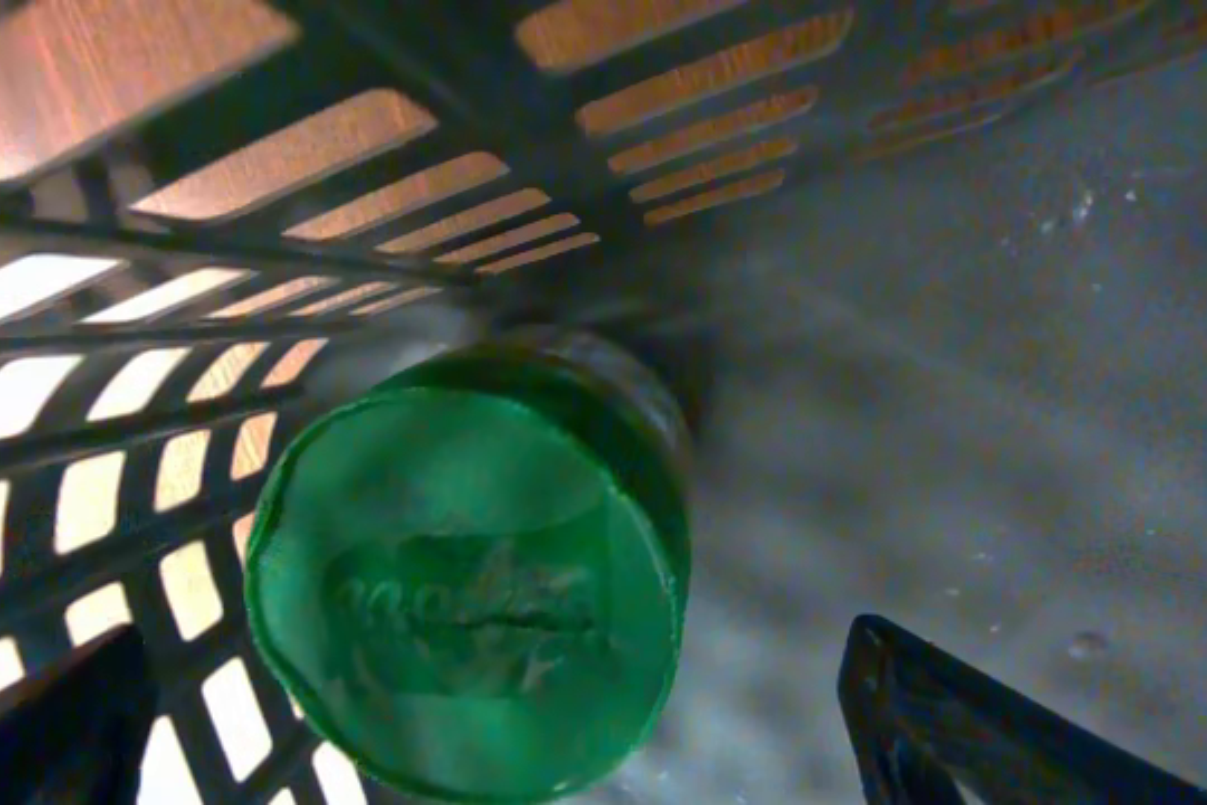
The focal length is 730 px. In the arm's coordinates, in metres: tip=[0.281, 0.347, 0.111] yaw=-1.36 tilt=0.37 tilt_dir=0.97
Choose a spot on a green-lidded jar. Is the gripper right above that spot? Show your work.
Green-lidded jar: at (468, 551)
Spot straight below the gripper: (510, 630)
Error right in the picture ≈ -0.007 m
Error up in the picture ≈ 0.011 m
Picture right, in the arm's axes = (cos(yaw), sin(yaw)) = (cos(-1.36), sin(-1.36)) = (0.209, -0.978)
Picture up, in the arm's axes = (-sin(yaw), cos(yaw)) = (0.978, 0.209)
Move = error right * picture right + error up * picture up = -0.007 * (0.209, -0.978) + 0.011 * (0.978, 0.209) = (0.009, 0.009) m
Goal = tip + move = (0.281, 0.347) + (0.009, 0.009) = (0.290, 0.356) m
Length of the move = sqrt(0.009^2 + 0.009^2) = 0.013 m
Lined up (within 0.02 m)? 0.013 < 0.02, so yes
